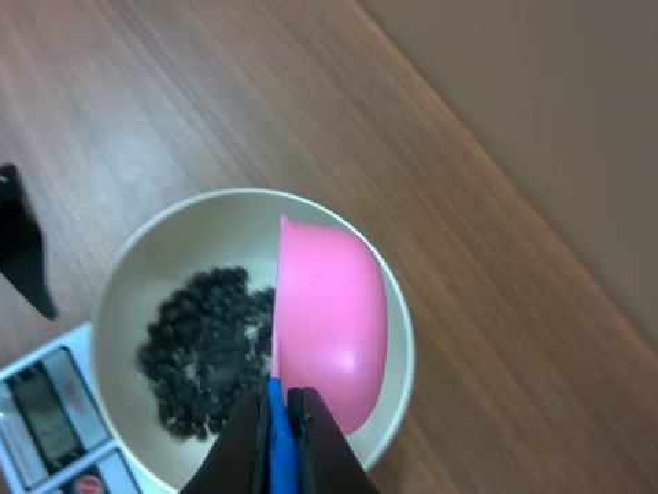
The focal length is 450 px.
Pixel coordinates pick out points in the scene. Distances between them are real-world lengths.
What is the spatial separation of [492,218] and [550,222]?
6.1 cm

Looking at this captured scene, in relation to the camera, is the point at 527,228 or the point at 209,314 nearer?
the point at 209,314

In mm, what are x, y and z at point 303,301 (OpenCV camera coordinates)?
(-7, 15, 121)

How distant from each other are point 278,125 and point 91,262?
20.3 cm

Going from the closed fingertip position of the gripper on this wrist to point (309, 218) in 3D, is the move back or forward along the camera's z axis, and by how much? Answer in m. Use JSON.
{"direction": "forward", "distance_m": 0.176}

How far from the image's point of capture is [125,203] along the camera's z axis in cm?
33.8

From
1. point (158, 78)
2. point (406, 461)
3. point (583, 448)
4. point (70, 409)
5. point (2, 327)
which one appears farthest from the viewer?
point (158, 78)

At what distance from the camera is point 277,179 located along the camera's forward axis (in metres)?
0.385

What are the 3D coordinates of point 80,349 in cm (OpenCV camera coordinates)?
(-16.0, 6.6, 27.0)

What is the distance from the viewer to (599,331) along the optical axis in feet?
1.356

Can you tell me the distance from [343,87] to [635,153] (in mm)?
251

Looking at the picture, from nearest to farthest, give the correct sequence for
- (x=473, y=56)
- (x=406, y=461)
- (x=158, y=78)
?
(x=406, y=461) → (x=158, y=78) → (x=473, y=56)

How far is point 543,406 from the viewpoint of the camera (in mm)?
371

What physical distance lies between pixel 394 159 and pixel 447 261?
10.7 cm

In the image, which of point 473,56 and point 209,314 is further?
point 473,56

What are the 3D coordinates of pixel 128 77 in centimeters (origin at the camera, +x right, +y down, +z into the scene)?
(-18.2, -15.3, 38.4)

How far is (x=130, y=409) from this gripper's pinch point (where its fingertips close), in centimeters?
16.5

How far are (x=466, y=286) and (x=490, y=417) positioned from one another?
0.106 metres

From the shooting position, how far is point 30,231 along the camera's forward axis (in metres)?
0.166

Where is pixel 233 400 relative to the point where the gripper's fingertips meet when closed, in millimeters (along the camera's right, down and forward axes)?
(-46, 56, 164)

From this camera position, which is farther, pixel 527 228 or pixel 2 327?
pixel 527 228

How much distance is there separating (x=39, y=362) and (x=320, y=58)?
0.371 metres

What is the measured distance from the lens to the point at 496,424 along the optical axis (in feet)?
1.162

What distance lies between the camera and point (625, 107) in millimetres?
357

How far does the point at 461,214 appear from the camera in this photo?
42.3 cm

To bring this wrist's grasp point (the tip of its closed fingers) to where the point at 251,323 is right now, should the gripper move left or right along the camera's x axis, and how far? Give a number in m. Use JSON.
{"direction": "left", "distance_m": 0.039}

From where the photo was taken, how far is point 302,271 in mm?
126
